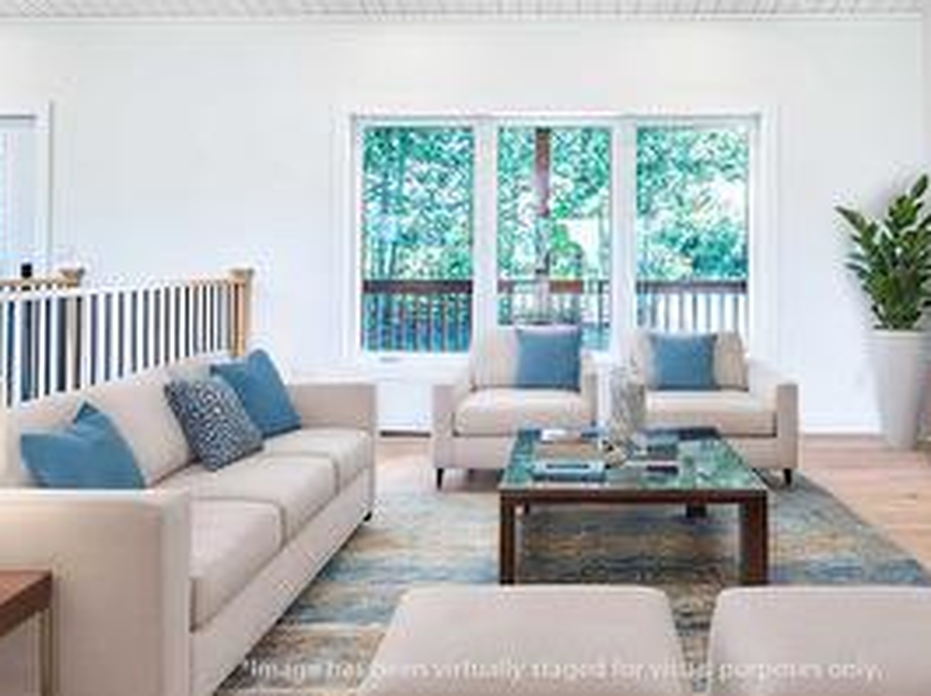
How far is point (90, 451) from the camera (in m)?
2.805
